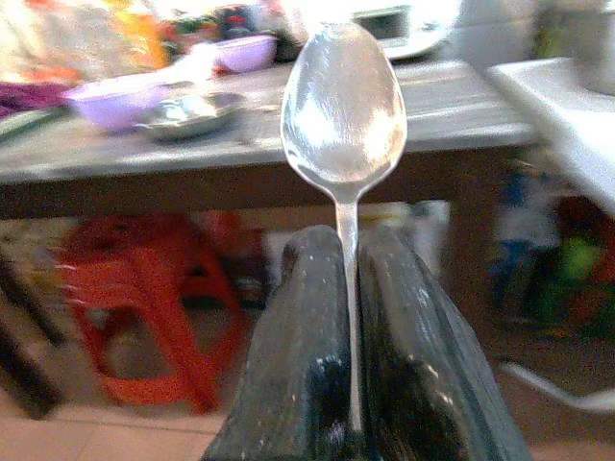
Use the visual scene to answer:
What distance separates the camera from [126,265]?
0.819 meters

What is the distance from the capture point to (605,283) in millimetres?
860

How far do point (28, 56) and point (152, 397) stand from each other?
3.309 feet

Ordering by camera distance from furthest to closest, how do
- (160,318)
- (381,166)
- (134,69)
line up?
(134,69) → (160,318) → (381,166)

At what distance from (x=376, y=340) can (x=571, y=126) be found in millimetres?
434

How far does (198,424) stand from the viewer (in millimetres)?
974

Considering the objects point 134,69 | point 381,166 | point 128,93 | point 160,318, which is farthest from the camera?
point 134,69

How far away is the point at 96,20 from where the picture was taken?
0.964m

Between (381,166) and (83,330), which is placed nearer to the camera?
(381,166)

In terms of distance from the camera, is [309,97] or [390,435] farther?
[309,97]

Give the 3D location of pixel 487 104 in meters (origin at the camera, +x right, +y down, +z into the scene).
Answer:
(0.225, -0.150, 0.486)

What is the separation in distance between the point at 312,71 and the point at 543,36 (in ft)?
3.178

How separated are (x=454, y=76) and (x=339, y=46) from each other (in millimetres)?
589

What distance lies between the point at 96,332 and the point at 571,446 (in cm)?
110.2

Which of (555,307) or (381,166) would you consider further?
(555,307)

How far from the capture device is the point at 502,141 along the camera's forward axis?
1.309 feet

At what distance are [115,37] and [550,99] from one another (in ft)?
3.257

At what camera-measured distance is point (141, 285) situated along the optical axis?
83.7 centimetres

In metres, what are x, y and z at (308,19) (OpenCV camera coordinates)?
(0.002, -0.418, 0.794)

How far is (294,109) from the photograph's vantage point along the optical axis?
0.122 metres

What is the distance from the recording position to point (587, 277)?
0.860 m

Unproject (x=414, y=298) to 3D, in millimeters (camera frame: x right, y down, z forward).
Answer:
(18, 12, 65)

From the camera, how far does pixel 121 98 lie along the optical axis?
565 mm
